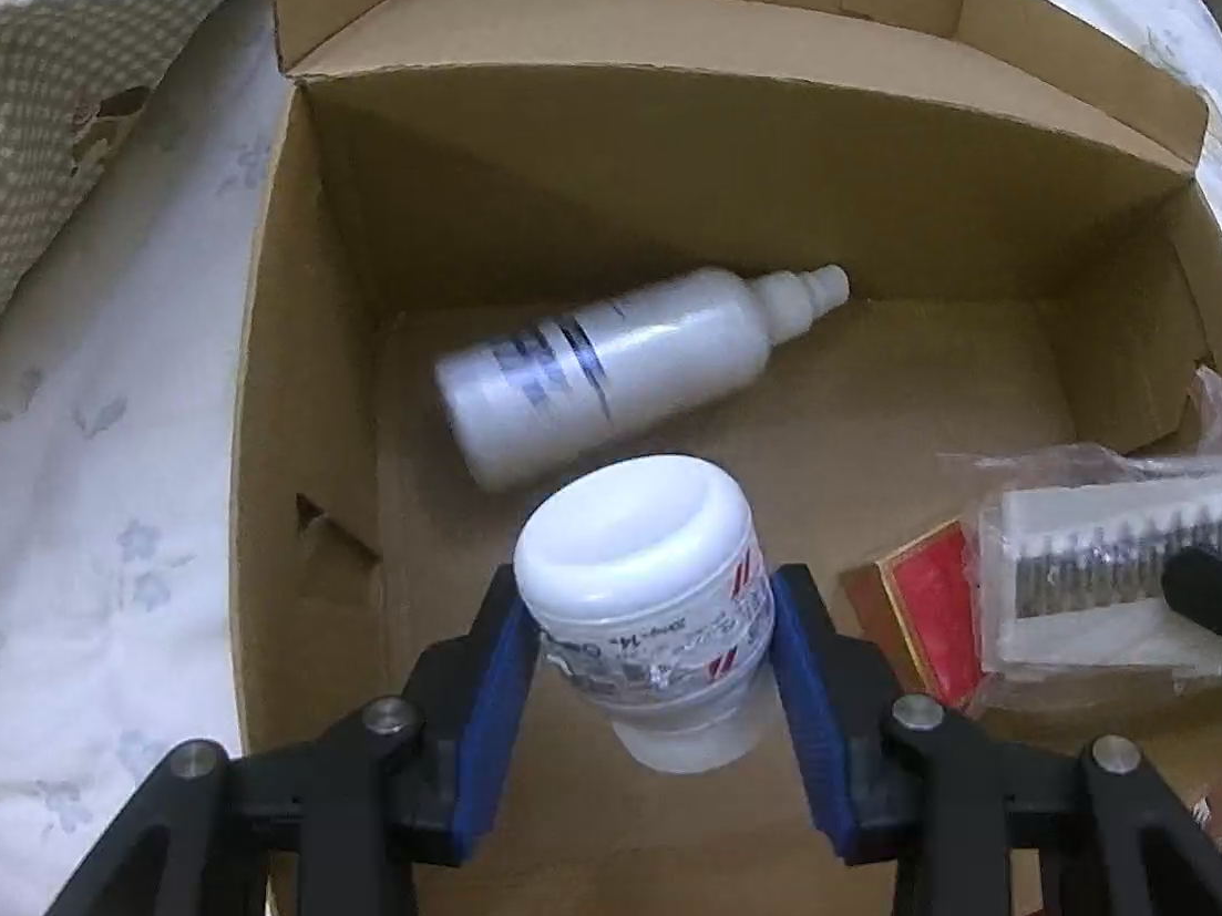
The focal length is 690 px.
Figure out whether the white jar near <640, 577> or the spray bottle near <614, 364> is nearer the camera.
the white jar

Figure out whether the red packet near <926, 611> or the open cardboard box near <285, 343> is nearer the camera.
the open cardboard box

Tell me if the spray bottle near <614, 364> would slide into a 2 centimetres opening without touching the sides.
No

Estimate the real-world distance between the open cardboard box near <285, 343> and the red packet near <926, 611>. Answer in centimetres.
My estimate is 18 centimetres.

